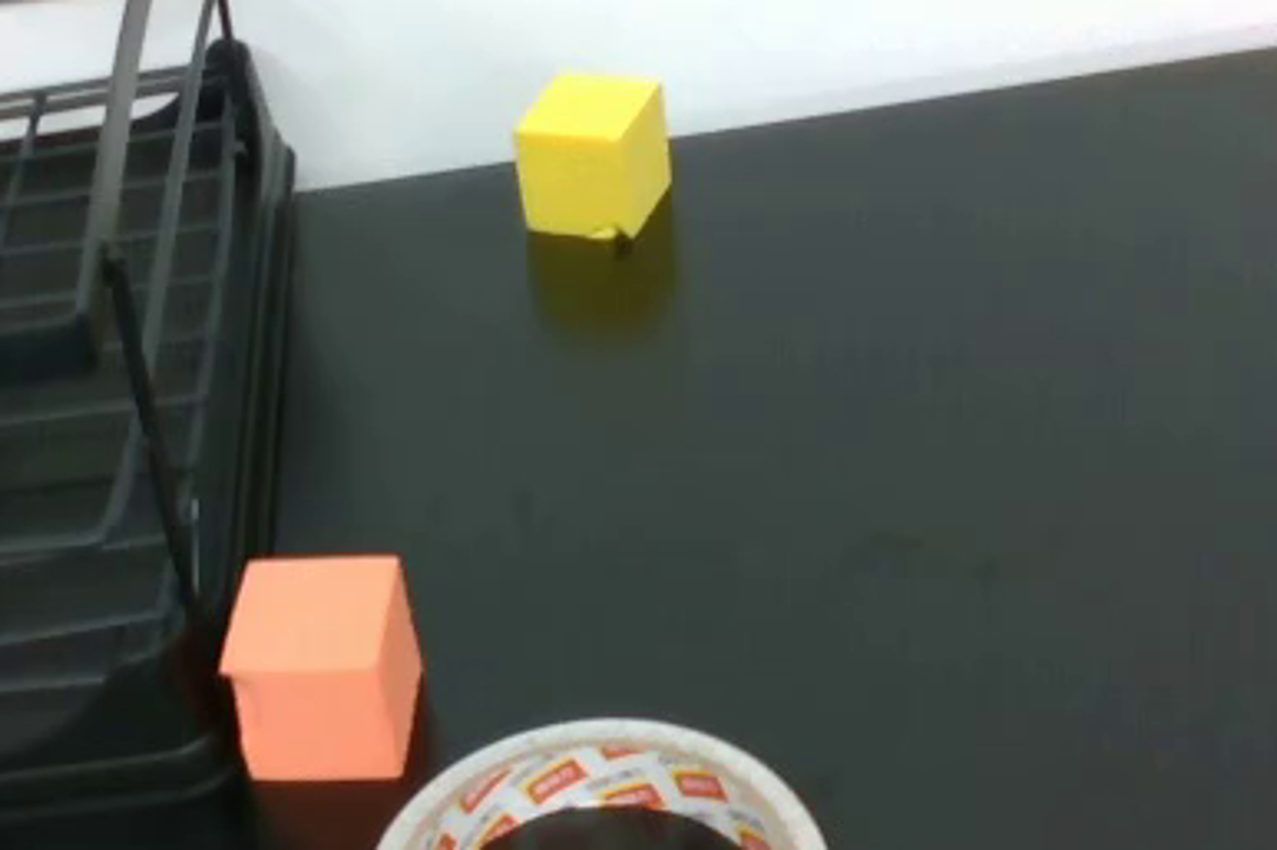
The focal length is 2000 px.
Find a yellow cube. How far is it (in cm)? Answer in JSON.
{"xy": [590, 143], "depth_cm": 61.0}
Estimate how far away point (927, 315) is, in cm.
56.8
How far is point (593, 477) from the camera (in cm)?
53.4
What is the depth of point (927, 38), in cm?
68.0
